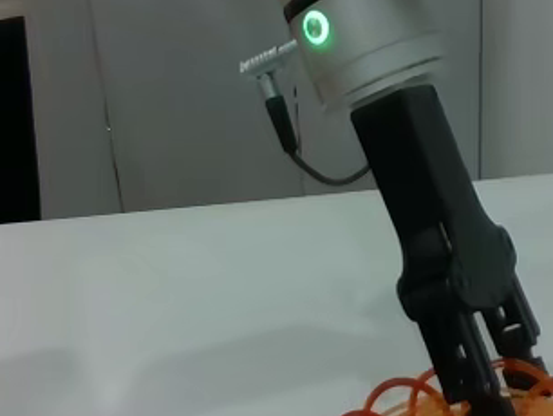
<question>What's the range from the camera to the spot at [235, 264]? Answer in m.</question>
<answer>0.705m</answer>
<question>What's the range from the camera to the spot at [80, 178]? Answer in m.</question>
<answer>2.262m</answer>
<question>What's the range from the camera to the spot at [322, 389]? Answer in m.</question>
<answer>0.567m</answer>
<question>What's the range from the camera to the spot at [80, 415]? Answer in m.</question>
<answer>0.558m</answer>
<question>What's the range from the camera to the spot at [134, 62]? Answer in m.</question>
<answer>2.210m</answer>
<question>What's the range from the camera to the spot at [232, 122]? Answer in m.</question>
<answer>2.294m</answer>
